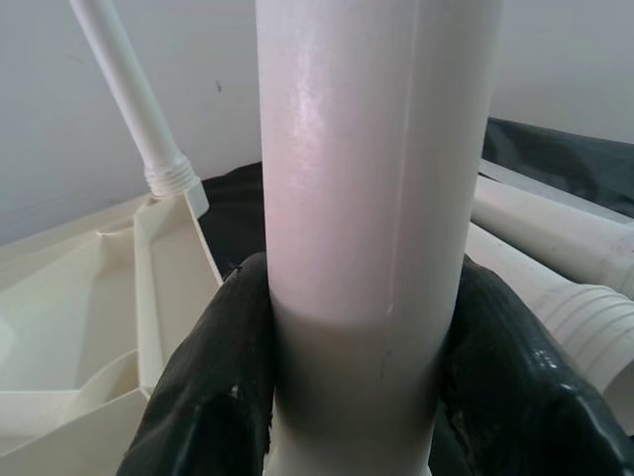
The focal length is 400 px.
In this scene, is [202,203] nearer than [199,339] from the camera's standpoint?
No

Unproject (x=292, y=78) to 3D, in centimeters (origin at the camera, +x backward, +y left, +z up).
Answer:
(-5.9, 0.4, 2.3)

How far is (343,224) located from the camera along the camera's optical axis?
0.059 meters

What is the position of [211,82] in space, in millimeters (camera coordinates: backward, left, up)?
(-446, 118, 167)

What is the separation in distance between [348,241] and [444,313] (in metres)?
0.021

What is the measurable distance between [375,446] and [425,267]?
0.036 metres

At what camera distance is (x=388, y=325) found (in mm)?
61

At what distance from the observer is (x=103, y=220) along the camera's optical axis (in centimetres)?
45.3

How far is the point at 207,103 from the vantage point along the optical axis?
1.480 ft

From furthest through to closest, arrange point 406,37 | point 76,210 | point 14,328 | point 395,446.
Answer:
point 76,210 → point 14,328 → point 395,446 → point 406,37

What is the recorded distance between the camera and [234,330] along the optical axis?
0.063 meters

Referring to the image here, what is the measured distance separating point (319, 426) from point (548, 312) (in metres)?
0.132

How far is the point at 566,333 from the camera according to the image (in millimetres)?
153

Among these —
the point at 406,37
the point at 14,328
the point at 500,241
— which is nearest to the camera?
the point at 406,37

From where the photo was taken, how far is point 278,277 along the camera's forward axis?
68mm

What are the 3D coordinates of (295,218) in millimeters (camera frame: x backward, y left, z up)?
(-63, 3, 2)

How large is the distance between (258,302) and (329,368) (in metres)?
0.016

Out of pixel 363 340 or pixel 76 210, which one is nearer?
pixel 363 340

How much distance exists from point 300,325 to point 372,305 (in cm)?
1.3

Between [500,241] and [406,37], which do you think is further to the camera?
[500,241]

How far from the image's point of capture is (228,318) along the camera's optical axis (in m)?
0.065

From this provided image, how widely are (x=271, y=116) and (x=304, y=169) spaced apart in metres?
0.011

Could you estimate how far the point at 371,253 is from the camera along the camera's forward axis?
0.193ft
